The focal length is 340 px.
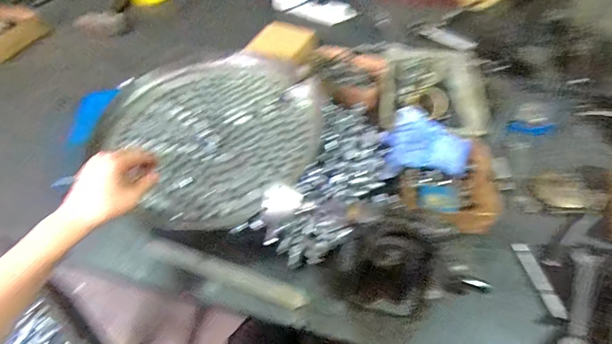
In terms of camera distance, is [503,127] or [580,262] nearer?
[580,262]

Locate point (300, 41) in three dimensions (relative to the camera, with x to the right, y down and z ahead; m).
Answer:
(-0.012, -0.302, 0.778)

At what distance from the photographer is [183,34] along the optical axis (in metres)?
1.062

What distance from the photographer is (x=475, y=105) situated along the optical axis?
648 mm

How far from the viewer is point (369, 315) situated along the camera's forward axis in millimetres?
457

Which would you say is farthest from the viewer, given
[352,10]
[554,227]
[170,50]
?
[170,50]

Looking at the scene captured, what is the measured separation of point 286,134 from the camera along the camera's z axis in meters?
0.602

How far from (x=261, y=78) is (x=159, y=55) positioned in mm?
532

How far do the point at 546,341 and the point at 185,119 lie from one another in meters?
0.652

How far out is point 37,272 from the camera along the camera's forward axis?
13.80 inches

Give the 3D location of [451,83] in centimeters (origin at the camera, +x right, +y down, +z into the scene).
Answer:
(31.0, -18.9, 72.1)

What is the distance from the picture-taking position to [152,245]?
1.732ft

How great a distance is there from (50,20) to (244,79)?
923 millimetres

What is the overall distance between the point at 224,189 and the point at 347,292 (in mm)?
242

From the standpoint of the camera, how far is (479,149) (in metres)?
0.586

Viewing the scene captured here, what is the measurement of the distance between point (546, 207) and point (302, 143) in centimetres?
41.0

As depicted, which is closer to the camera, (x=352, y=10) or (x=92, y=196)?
(x=92, y=196)

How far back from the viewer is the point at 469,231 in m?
0.504

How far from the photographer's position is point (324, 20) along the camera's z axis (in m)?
1.002

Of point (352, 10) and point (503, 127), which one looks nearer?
point (503, 127)

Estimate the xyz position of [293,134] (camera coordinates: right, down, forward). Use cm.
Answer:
(-2.2, -6.6, 60.0)

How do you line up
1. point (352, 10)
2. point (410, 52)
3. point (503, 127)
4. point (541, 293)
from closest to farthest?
point (541, 293)
point (503, 127)
point (410, 52)
point (352, 10)

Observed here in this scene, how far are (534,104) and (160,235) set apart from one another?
0.764m
